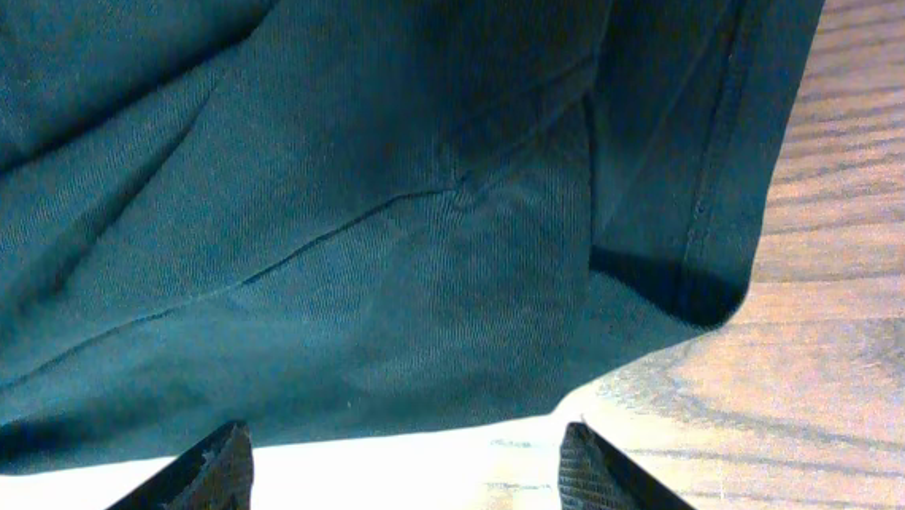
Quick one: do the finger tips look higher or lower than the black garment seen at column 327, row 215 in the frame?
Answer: lower
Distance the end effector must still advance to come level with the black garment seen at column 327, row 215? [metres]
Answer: 0.069
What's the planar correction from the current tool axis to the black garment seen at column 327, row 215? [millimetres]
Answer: left 23 / up 25
